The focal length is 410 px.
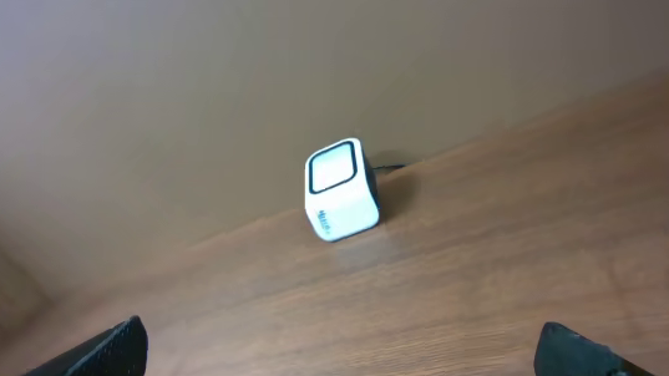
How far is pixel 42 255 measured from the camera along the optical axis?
88.2 cm

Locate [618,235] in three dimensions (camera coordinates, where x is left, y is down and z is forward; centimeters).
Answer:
(-23.0, 3.9, 32.0)

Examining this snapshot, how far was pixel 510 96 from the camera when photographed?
55.2 cm

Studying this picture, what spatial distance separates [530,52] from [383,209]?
0.281m

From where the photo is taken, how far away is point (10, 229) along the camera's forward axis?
86.2cm

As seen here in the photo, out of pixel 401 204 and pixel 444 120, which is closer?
pixel 401 204

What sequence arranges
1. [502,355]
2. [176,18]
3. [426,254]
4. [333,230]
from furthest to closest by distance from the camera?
[176,18]
[333,230]
[426,254]
[502,355]

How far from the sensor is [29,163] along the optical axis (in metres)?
0.763

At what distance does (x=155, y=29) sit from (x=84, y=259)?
21.44 inches

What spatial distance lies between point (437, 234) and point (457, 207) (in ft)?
0.159

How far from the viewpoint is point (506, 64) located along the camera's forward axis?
0.534m

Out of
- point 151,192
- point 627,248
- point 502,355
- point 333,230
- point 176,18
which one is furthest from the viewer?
point 151,192

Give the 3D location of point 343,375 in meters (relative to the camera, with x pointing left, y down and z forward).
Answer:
(-0.007, 0.158, 0.337)

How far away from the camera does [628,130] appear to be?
0.431 meters

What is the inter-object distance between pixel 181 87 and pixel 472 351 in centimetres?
55.5

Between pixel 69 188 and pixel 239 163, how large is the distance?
36.4 cm

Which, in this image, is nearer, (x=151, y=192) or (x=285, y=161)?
(x=285, y=161)

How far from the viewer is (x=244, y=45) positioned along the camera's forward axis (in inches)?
23.00

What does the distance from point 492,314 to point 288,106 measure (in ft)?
1.389

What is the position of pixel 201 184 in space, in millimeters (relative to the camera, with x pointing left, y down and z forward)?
(235, -5, 717)

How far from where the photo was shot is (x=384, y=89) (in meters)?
0.578

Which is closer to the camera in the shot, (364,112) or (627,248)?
(627,248)

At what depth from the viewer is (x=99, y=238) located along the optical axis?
82.7 cm
